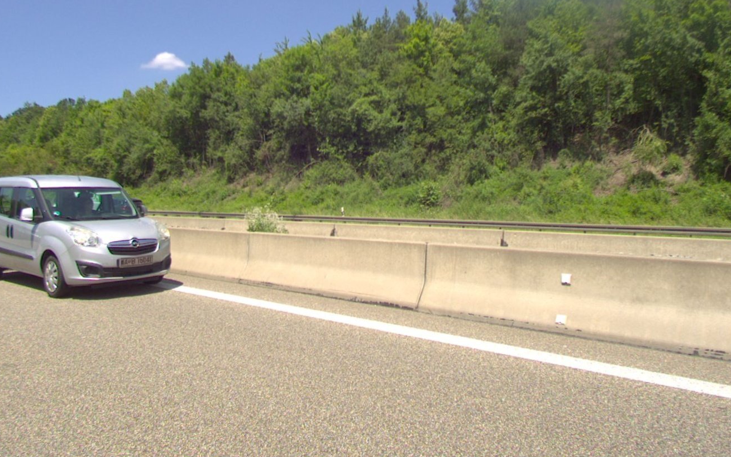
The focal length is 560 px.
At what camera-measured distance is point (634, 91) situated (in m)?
34.0

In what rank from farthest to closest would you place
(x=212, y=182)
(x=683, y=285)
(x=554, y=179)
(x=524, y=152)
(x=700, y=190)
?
1. (x=212, y=182)
2. (x=524, y=152)
3. (x=554, y=179)
4. (x=700, y=190)
5. (x=683, y=285)

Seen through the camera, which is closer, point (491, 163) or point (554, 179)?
point (554, 179)

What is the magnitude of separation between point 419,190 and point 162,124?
1449 inches

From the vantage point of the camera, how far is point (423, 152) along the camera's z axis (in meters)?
39.1

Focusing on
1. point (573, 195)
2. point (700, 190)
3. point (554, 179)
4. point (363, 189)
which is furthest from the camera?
point (363, 189)

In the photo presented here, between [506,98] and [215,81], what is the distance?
33.6 metres

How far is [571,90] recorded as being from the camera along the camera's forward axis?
33.9 metres

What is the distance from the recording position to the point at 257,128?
2134 inches

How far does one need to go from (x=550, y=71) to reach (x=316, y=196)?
18785 mm

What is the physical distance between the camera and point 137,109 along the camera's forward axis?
67965 mm

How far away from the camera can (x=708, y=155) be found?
30850 mm

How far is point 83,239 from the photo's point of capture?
8.11 m

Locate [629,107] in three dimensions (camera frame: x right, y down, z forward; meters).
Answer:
(15.21, -6.83, 32.74)

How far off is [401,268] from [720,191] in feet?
81.1

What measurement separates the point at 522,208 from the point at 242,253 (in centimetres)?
2578

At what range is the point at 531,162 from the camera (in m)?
35.7

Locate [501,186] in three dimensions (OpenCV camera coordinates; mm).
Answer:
(8508, -2570, 35487)

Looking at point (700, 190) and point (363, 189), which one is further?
point (363, 189)

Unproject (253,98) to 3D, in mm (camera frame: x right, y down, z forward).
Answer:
(-10837, -12153, 52398)

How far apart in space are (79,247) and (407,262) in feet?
15.9

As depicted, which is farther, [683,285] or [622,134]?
[622,134]

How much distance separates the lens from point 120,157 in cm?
6388
